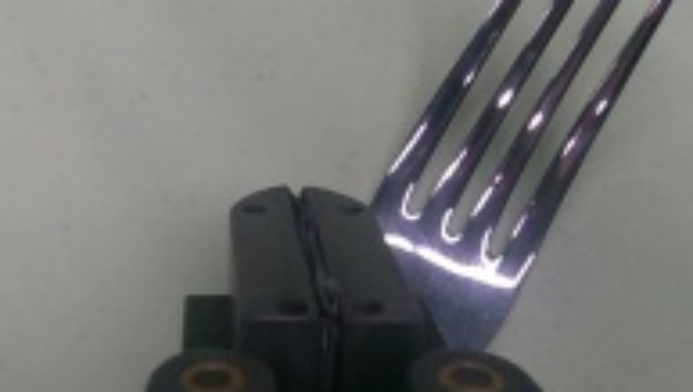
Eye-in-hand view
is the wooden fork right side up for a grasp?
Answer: It's shiny metal, not wooden.
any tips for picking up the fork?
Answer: Open the jaws, grip the handle, avoid the tines.
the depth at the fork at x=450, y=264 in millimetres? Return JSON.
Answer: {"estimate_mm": 100}
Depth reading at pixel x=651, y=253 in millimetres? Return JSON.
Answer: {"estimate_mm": 126}
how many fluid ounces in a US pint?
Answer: 16 US fluid ounces
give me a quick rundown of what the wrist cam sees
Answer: A shiny metal fork lies on a plain pale grey surface, with its tines pointing toward the top right. The dark gripper jaws are at the bottom, nearly closed, and hide part of the fork. Nothing else stands out on the surface.
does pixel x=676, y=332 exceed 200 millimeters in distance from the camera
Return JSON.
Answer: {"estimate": false}
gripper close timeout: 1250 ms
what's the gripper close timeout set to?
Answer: 1250 ms
